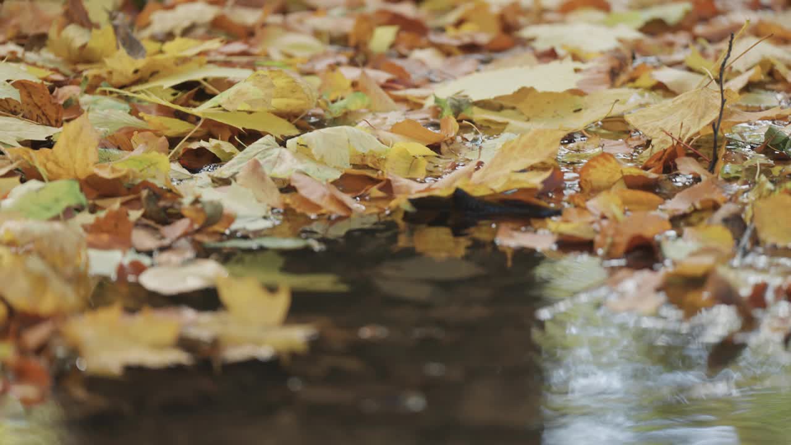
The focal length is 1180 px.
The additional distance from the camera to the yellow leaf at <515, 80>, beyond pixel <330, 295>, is forty-two centimetres.
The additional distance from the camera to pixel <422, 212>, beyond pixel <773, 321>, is sixteen centimetres.
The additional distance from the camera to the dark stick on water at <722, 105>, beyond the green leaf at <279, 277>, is fourteen centimetres.
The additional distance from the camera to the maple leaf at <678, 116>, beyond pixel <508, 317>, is twenty-four centimetres.
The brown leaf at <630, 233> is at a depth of eighty-four centimetres.
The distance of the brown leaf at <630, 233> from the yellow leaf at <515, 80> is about forty-one centimetres.
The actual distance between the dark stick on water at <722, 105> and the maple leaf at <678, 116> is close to seven centimetres.
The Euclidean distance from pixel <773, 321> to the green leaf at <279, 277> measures thirty-three centimetres.
